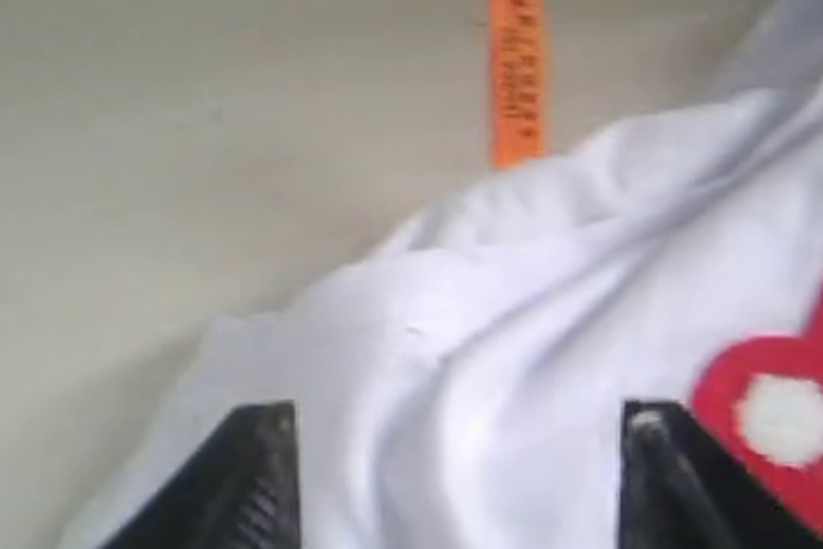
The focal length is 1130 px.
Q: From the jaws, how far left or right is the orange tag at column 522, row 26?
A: Probably 20 millimetres right.
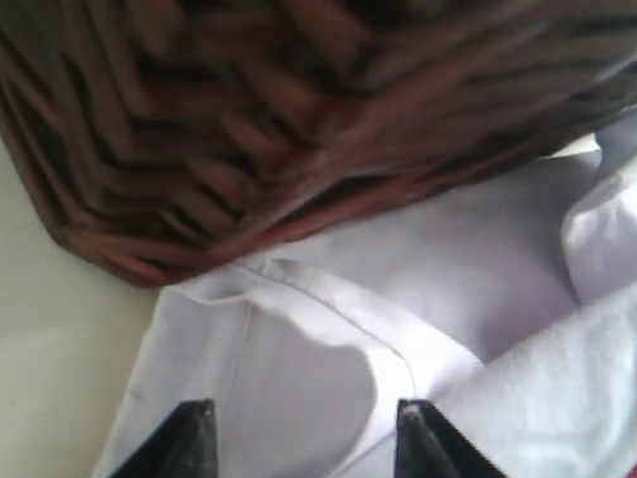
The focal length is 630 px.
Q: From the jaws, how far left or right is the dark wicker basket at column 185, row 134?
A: Probably 17 millimetres left.
